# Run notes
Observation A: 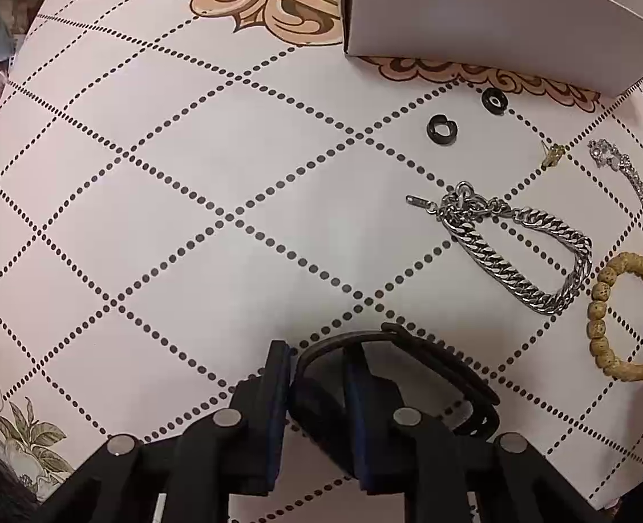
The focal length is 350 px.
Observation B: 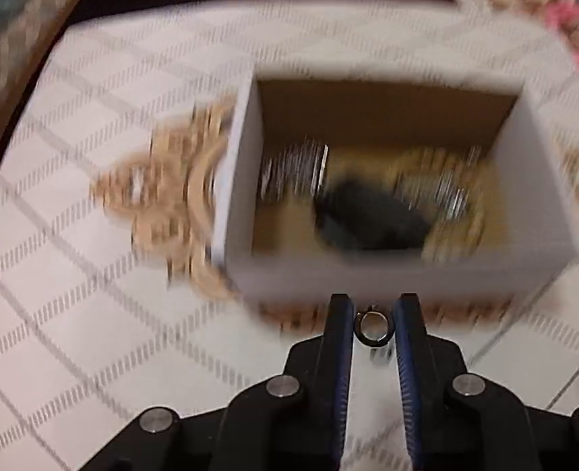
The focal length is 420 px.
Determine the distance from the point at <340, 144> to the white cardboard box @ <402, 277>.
Straight line: 12.4 centimeters.
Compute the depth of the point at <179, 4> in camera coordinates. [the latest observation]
Roughly 111.2 centimeters.
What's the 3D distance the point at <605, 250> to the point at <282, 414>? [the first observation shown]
16.9 centimeters or so.
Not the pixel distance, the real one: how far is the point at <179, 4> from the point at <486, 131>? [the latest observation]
Somewhere around 117.3 centimeters.
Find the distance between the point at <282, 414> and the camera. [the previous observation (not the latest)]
That's 8.7 centimeters.
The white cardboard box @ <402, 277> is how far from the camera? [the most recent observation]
It's about 19.1 centimeters away.
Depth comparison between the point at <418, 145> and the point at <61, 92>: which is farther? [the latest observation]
I think the point at <61, 92>.
